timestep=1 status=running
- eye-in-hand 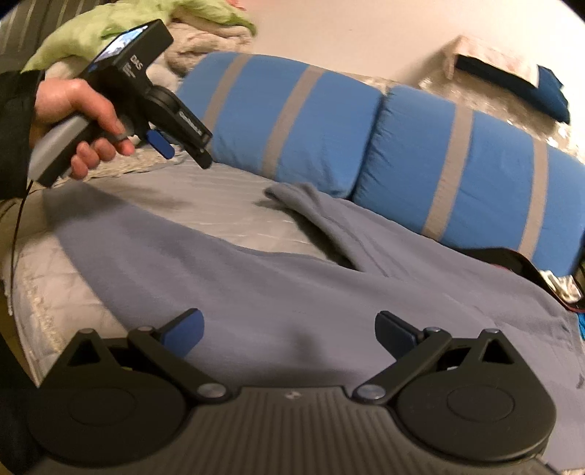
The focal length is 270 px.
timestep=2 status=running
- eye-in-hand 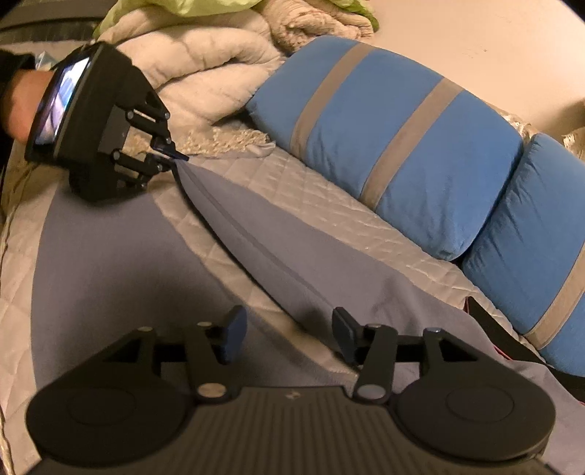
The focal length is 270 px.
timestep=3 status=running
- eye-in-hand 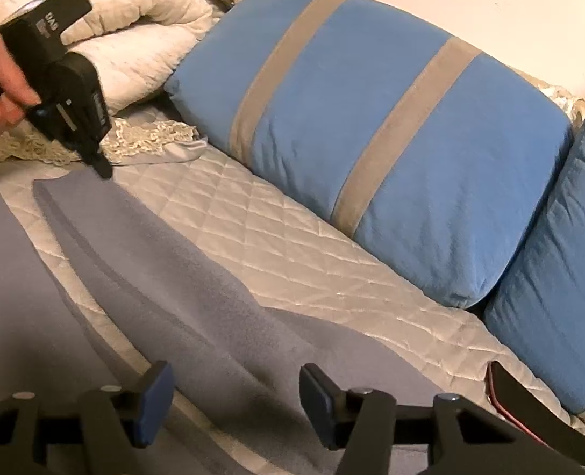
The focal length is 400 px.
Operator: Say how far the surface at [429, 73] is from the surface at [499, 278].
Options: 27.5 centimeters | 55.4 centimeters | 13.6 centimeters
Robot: 27.5 centimeters
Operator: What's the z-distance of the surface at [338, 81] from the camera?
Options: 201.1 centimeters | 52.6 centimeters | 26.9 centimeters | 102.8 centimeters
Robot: 52.6 centimeters
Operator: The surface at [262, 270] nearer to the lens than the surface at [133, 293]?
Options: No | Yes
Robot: No
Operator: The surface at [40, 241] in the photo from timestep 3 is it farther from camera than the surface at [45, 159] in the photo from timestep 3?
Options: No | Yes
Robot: No
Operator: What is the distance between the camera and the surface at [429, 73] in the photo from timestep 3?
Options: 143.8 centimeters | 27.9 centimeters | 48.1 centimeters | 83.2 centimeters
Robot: 48.1 centimeters
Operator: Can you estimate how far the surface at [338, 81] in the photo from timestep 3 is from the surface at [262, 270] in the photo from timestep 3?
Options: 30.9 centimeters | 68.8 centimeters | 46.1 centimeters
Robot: 30.9 centimeters
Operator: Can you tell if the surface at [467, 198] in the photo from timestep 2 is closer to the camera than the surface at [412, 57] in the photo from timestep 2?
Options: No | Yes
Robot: Yes
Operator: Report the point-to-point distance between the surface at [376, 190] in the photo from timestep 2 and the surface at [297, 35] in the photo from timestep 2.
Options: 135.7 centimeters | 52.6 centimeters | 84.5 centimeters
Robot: 52.6 centimeters
